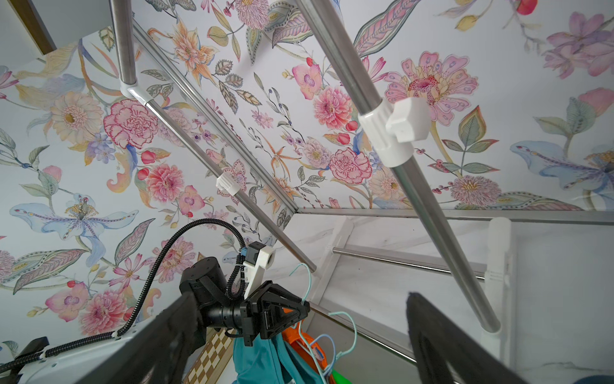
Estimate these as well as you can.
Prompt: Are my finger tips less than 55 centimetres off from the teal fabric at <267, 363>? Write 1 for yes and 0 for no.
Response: 1

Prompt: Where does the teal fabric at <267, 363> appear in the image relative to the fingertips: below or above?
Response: below

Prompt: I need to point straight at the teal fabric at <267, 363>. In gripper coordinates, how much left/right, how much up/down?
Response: 6.4 centimetres to the left and 38.1 centimetres down

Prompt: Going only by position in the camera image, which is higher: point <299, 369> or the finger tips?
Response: the finger tips

